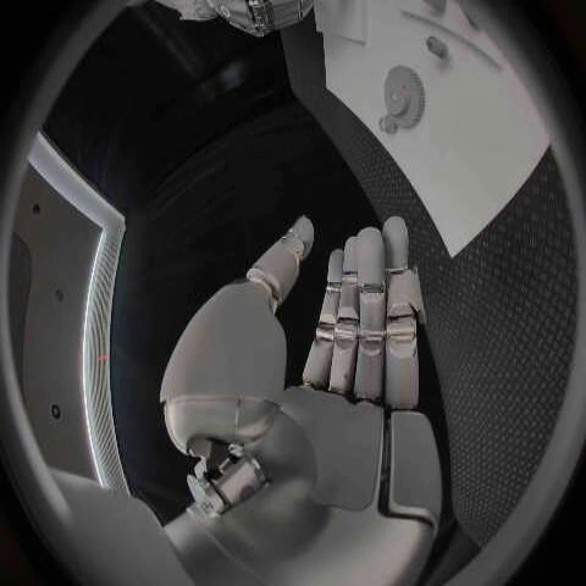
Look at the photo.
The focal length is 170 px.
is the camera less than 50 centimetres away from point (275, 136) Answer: nope
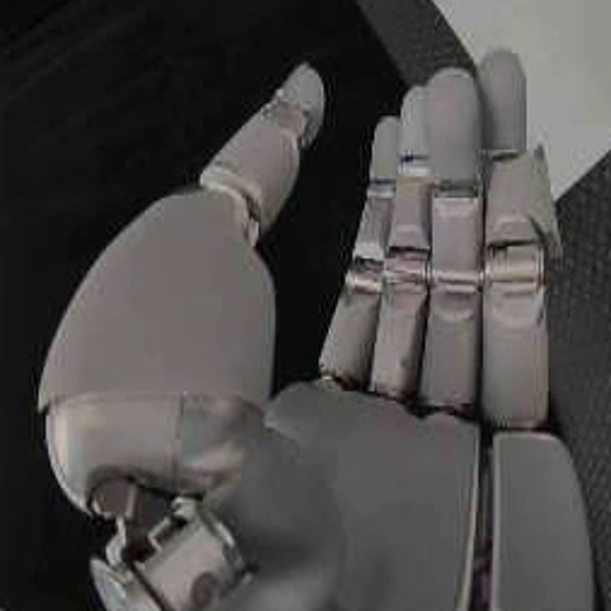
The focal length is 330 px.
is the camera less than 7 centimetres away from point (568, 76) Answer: nope
